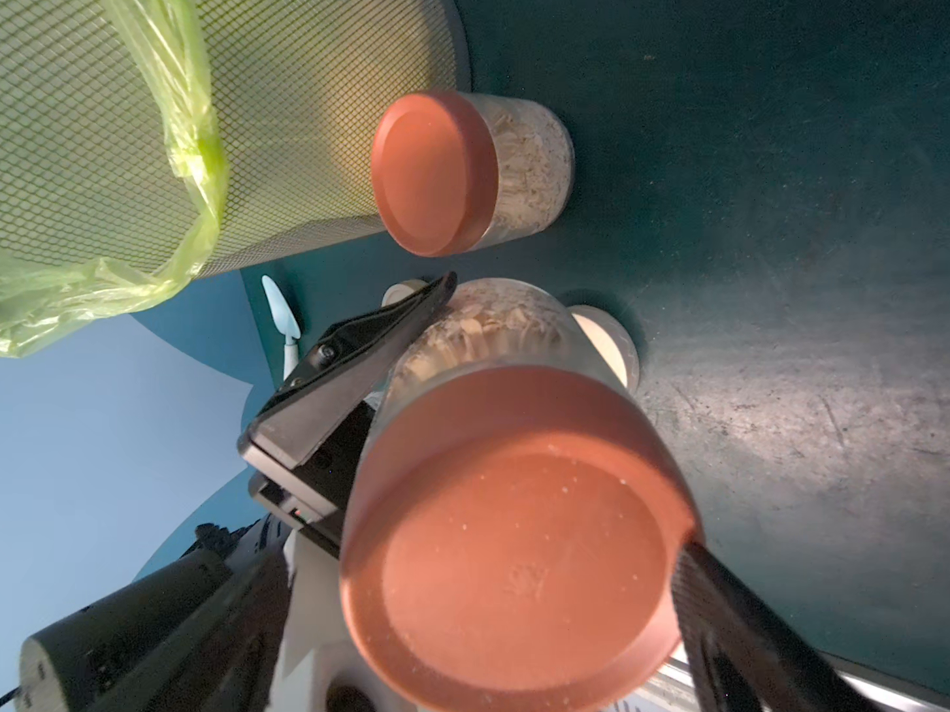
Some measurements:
### Which of these two is farther away from the gripper's fingertips: the orange lid at x=516, y=552 or the oatmeal at x=483, y=327?
(A) the orange lid (B) the oatmeal
(B) the oatmeal

### On which side of the standing jar at x=523, y=167 does the gripper appear in the picture, right or left?
(A) right (B) left
(B) left

### Which vertical image direction gets the gripper lined up with the standing jar at x=523, y=167?
(A) up (B) down
(A) up

### Along the camera's depth axis, is the oatmeal at x=483, y=327 closer or farther than the standing jar at x=523, y=167?
(A) closer (B) farther
(A) closer

